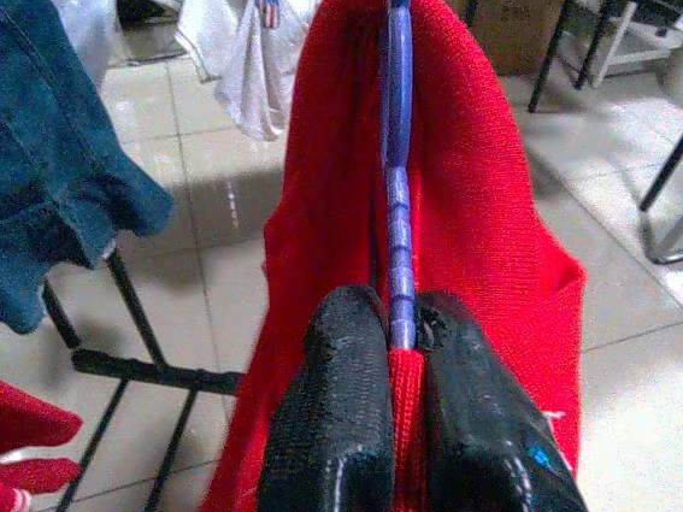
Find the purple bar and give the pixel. 396,184
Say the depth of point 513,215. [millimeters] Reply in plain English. Roughly 107 mm from the viewpoint.
